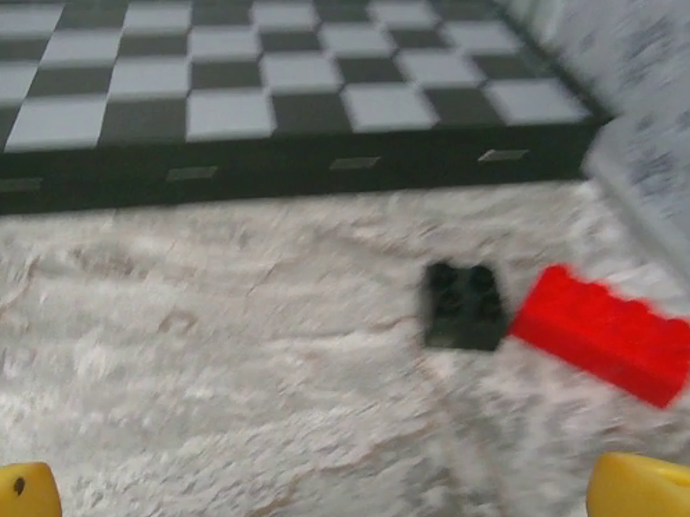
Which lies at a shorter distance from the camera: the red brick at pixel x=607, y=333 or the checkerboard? the red brick
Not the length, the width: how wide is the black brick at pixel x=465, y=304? 34 millimeters
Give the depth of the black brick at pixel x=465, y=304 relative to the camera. 216 millimeters
